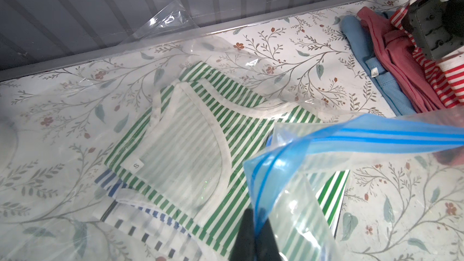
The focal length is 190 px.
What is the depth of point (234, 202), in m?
0.229
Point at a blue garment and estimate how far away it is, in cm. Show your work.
Pixel: (359, 37)
Edges: (344, 16), (404, 114)
Size in pixels = √((404 − 344)² + (114 − 16)²) = 115 px
Actual size ≈ 20.0 cm
Distance = focal length × actual size / size in pixels = 190 × 20.0 / 115 = 33.0 cm
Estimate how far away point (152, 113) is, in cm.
26.1
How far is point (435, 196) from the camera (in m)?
0.256
